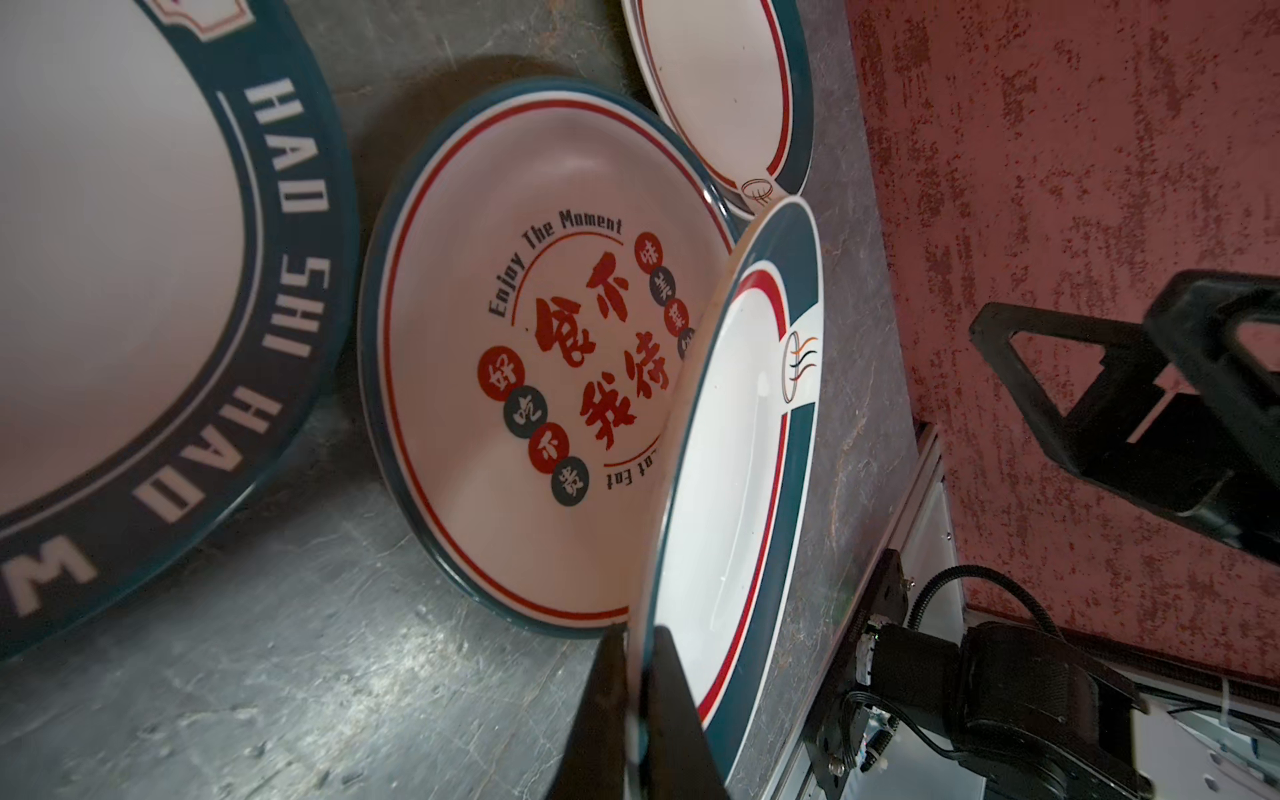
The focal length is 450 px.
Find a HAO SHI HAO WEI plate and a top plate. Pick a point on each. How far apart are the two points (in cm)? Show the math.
HAO SHI HAO WEI plate: pixel (553, 243), depth ≈ 17.8 cm
Top plate: pixel (722, 57), depth ≈ 26.4 cm
Offset across the image ≈ 15.5 cm
Depth offset = 26.4 - 17.8 = 8.6 cm
Straight-line distance = √(offset across the image² + depth offset²) = √(15.5² + 8.6²) = 17.7 cm
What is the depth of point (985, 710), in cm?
27.4
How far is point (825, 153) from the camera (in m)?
0.373
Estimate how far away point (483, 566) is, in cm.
14.2
